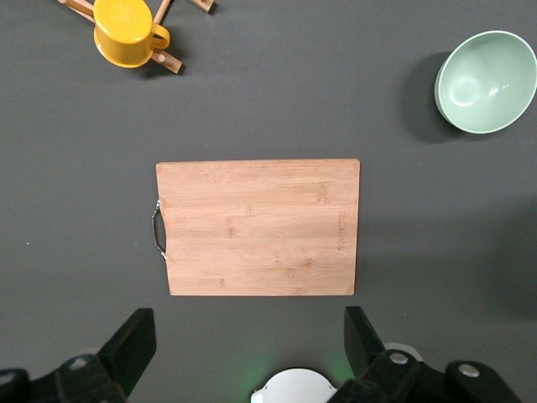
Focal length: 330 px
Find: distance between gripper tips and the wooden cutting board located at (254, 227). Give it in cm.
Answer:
38.9 cm.
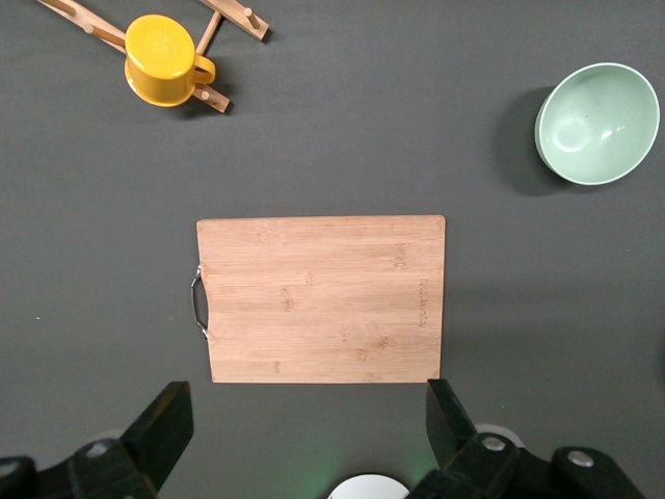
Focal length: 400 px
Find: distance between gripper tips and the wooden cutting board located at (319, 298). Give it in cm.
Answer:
39.3 cm.
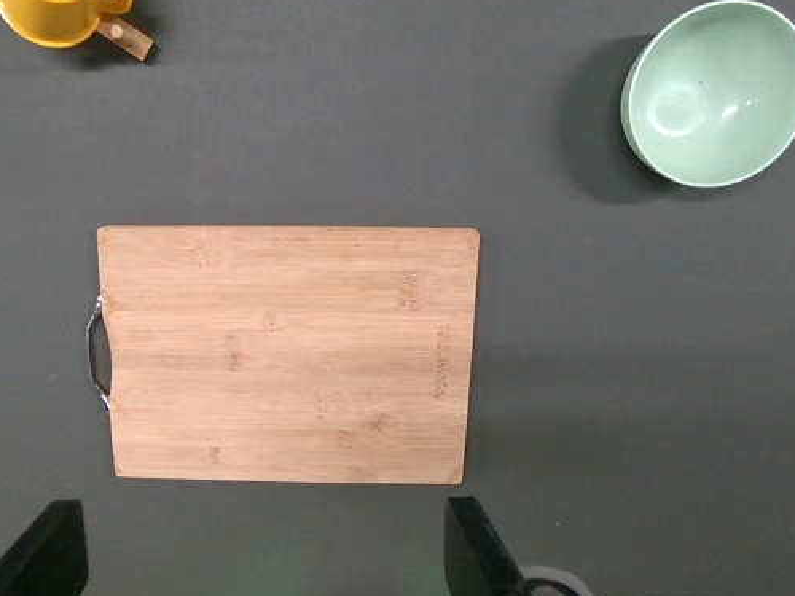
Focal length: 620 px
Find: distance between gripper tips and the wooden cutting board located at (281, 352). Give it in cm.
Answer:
39.4 cm.
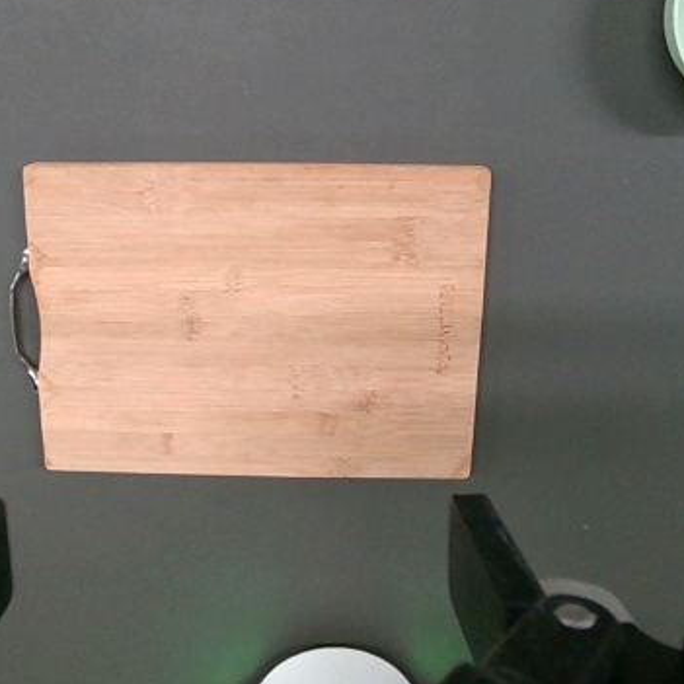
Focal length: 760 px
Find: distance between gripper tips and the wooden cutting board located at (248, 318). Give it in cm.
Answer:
39.4 cm.
